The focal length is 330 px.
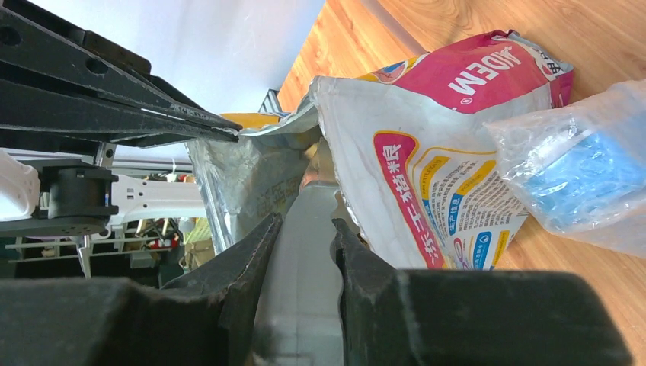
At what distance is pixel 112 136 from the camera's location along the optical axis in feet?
0.634

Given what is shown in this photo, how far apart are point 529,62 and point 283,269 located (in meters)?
0.284

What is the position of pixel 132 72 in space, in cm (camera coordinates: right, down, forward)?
(-11.8, -6.9, 20.4)

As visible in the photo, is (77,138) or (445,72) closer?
(77,138)

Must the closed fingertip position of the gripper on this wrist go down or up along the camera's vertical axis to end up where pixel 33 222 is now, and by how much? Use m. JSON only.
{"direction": "down", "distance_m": 0.033}

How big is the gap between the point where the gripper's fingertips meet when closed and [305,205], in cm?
0.7

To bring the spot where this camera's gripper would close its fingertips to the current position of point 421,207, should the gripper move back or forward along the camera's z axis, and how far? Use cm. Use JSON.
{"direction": "forward", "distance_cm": 5.4}

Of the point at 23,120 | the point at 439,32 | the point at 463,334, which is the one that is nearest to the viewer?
the point at 463,334

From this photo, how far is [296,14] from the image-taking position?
0.678m

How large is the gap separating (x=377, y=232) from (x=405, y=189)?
5.1 centimetres

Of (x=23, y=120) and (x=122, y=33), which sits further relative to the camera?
(x=122, y=33)

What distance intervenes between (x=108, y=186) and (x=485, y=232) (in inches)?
18.46

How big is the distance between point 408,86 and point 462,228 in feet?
0.374

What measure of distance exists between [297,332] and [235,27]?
68.5cm

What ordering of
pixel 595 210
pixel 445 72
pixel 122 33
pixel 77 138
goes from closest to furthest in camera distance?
pixel 595 210 < pixel 77 138 < pixel 445 72 < pixel 122 33

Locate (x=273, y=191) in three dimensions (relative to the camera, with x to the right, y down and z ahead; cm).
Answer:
(-3.3, 0.7, 23.4)

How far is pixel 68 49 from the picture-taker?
6.02 inches

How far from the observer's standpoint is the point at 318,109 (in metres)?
0.148

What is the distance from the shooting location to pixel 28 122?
0.149m

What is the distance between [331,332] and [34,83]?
17.4cm

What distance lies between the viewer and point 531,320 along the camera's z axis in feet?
0.101

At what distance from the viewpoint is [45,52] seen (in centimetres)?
14.7

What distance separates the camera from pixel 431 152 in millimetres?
193

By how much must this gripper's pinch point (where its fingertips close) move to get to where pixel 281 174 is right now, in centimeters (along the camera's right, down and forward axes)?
(-2.1, -2.3, 8.2)

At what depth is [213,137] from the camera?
0.200 metres

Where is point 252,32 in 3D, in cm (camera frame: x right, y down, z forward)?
(-14.0, -30.9, 67.8)

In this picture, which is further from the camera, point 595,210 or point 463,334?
point 595,210
